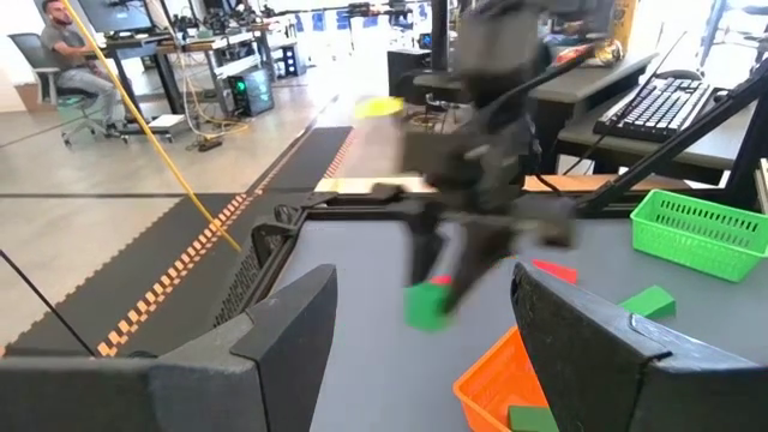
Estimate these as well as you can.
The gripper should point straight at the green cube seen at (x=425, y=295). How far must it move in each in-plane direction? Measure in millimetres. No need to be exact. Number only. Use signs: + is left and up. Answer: [-21, -117]
